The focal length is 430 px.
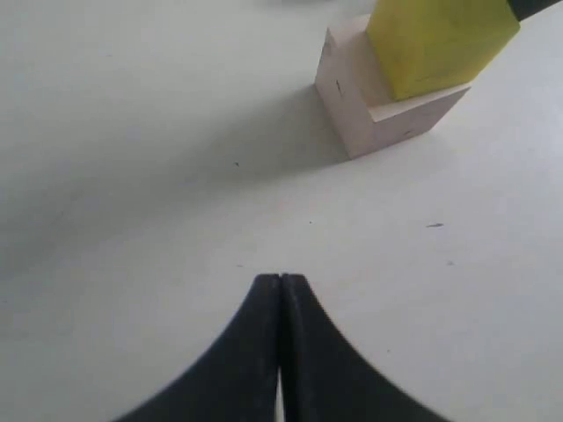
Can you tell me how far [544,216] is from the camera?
364 millimetres

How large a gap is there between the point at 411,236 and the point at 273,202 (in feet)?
0.38

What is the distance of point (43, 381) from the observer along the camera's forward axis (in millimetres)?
311

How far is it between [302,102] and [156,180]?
0.14 meters

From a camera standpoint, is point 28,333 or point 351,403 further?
point 28,333

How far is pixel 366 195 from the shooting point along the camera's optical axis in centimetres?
36.1

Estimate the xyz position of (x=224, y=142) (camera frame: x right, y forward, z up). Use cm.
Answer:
(-4.7, 36.8, 4.1)

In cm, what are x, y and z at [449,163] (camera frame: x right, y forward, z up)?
(14.5, 37.3, 2.4)

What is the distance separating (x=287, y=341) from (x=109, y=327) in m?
0.27

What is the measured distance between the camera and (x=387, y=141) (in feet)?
1.16

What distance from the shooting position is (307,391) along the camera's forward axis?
0.07 meters

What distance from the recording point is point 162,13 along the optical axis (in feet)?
1.31

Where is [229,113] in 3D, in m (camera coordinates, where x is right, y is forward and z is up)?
(-0.044, 0.376, 0.067)

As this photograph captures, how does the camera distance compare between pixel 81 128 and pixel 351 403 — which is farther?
pixel 81 128

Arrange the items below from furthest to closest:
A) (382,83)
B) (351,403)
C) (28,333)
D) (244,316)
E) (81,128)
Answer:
(81,128), (28,333), (382,83), (244,316), (351,403)

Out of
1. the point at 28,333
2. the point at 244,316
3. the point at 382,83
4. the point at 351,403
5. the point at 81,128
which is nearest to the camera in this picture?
the point at 351,403

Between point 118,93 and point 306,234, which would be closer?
point 306,234

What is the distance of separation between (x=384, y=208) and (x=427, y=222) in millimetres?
36

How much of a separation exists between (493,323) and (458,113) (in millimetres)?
178

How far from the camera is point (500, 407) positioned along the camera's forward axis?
0.32 m

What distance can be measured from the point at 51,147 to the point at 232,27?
18.9cm

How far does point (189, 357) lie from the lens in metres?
0.32

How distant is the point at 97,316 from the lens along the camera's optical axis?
0.32m
